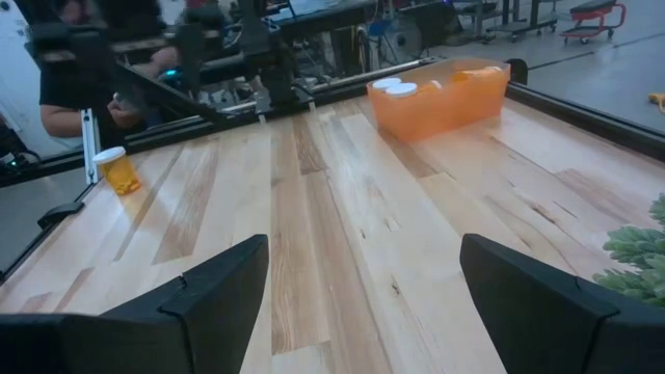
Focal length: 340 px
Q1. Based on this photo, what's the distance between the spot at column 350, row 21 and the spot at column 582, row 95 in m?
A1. 2.454 metres

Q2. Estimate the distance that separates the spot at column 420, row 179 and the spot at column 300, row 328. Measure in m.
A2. 0.226 metres

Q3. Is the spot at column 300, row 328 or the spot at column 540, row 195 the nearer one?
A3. The spot at column 300, row 328

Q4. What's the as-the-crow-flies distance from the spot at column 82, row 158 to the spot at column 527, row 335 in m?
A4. 0.860 metres

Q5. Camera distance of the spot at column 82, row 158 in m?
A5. 0.703 metres

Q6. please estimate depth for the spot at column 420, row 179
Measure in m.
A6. 0.399 metres

